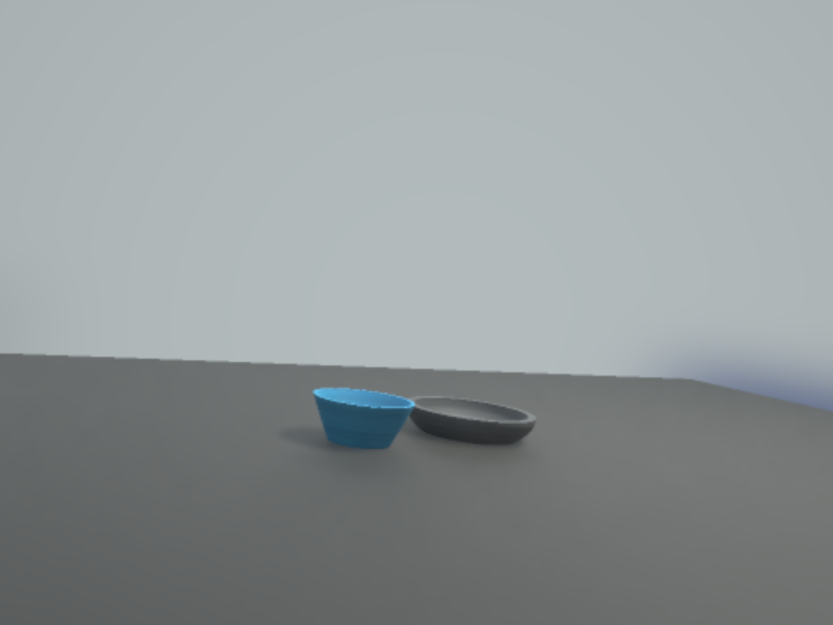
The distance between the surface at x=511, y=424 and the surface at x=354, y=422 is 107 millimeters.
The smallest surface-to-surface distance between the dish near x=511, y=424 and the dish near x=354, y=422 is 27 millimeters.
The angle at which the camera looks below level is 4 deg.
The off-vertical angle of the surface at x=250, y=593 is 90 deg.
